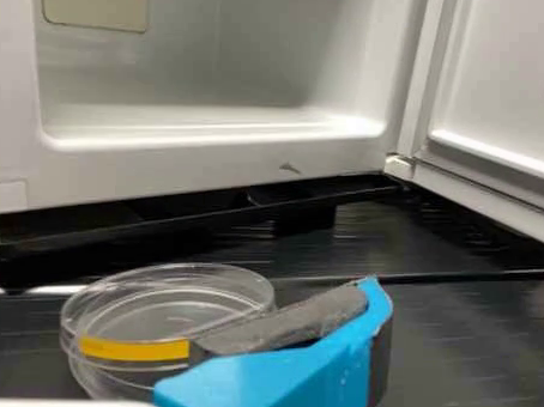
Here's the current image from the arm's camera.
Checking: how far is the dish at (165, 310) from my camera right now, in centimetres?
27.4 centimetres
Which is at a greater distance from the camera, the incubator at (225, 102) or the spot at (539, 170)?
the incubator at (225, 102)
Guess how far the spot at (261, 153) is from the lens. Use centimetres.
38.1 centimetres
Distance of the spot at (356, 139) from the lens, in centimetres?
44.2 centimetres
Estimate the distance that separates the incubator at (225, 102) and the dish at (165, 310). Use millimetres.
272 millimetres
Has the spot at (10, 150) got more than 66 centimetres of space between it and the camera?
no
